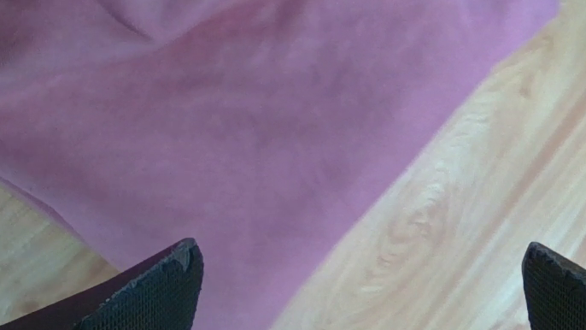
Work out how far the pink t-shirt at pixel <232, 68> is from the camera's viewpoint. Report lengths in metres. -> About 0.226 metres
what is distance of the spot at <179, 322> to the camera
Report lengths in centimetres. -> About 13.7 centimetres
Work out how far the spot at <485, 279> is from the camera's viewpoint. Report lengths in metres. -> About 0.280 metres
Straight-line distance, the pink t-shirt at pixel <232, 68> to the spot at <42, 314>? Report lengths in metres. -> About 0.141 metres
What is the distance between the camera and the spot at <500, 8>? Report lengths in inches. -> About 9.8 inches
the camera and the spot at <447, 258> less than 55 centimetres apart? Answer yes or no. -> Yes
